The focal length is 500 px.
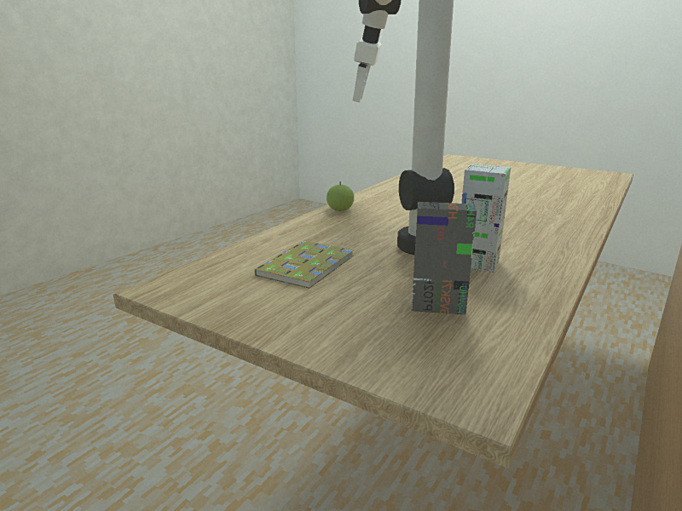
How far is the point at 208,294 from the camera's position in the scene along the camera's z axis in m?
0.880

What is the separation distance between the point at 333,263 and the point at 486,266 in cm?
29.5

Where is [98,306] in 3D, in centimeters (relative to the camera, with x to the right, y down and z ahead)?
(-117.7, 24.6, 243.7)

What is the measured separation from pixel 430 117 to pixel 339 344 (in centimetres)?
49.2

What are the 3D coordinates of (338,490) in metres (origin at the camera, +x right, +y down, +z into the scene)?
(-0.006, 0.659, 1.409)

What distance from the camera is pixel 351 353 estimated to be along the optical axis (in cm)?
70.5

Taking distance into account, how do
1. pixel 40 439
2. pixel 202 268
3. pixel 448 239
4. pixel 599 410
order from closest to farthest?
pixel 448 239 < pixel 202 268 < pixel 40 439 < pixel 599 410

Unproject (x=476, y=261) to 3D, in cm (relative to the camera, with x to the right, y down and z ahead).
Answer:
(26.2, 1.2, 97.5)

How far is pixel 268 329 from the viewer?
2.519 feet

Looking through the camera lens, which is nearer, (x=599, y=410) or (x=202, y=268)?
(x=202, y=268)

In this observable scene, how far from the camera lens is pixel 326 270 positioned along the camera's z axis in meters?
0.953

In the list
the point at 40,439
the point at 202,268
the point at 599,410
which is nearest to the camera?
the point at 202,268

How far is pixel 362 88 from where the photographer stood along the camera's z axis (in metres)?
1.392

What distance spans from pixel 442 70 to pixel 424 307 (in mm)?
452

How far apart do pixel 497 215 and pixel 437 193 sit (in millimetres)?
136

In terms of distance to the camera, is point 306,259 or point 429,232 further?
point 306,259

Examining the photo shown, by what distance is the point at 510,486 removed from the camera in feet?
4.662

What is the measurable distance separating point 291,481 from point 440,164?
39.21 inches

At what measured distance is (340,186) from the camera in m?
1.318

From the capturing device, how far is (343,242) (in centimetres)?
112.3

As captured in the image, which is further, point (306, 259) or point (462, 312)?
point (306, 259)

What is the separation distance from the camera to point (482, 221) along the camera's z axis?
3.090 feet

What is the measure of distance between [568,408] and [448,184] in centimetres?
113.9
